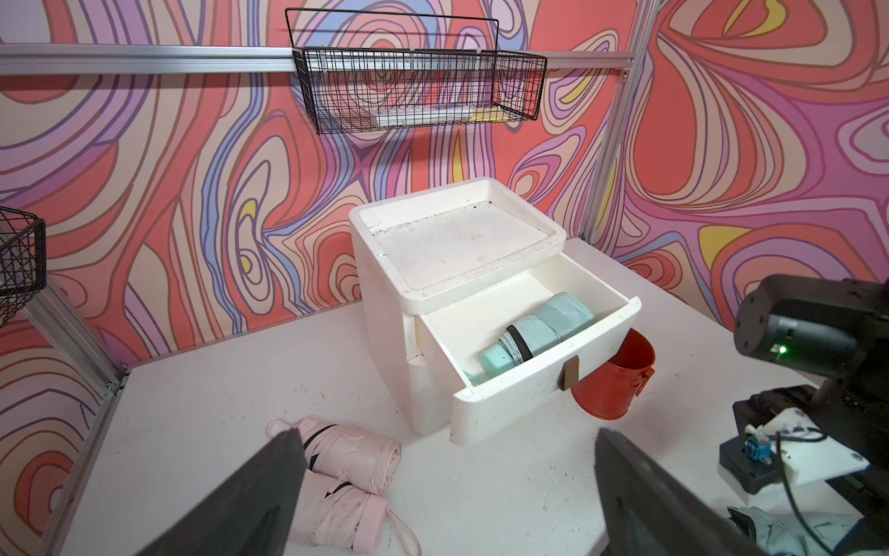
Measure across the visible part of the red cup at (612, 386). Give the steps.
Actual size ≈ 13.8 cm
Edges: (587, 412), (652, 346)
Size in pixels = √((652 - 587)² + (412 - 346)²) = 93 px
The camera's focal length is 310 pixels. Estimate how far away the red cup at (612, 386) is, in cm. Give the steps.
Distance from the camera = focal length × actual size / size in pixels = 310 × 13.8 / 93 = 46.0 cm
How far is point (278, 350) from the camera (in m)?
0.606
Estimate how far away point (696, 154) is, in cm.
70.2
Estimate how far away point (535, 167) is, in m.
0.823
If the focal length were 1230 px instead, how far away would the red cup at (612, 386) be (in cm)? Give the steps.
Distance from the camera = focal length × actual size / size in pixels = 1230 × 13.8 / 93 = 182.5 cm
